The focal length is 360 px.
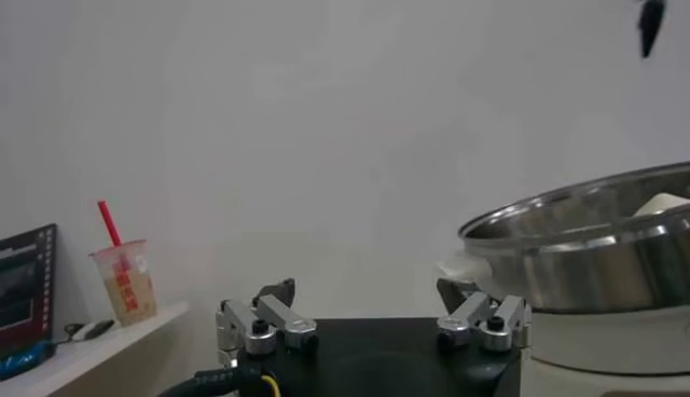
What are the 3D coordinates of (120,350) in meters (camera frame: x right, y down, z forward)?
(-0.338, 0.219, 0.530)

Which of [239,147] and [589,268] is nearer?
[589,268]

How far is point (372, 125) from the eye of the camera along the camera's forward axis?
72.1cm

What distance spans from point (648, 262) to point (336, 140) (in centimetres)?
54.8

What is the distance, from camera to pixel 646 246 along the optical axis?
0.907 ft

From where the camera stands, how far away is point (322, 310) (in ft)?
2.436

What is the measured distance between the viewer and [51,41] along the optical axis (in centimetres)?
78.7

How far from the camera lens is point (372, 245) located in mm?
728

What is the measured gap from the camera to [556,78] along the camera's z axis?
26.83 inches

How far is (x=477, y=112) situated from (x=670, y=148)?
363mm

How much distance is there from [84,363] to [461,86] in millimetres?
768

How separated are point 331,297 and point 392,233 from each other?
184mm

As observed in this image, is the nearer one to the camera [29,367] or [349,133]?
[29,367]

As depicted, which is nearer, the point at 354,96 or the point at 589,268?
the point at 589,268

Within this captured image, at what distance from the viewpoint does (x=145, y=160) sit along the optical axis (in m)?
0.775

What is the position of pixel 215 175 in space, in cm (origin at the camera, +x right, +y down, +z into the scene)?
(-27.8, -6.2, 75.9)

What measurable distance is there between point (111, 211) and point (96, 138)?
16.6 centimetres

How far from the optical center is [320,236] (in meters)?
0.738

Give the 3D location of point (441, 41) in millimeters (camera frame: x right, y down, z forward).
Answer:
(191, -322, 703)

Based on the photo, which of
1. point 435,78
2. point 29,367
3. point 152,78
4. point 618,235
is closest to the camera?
point 618,235

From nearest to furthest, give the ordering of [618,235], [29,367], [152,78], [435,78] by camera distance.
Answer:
[618,235], [29,367], [435,78], [152,78]

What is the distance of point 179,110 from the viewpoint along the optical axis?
0.763m
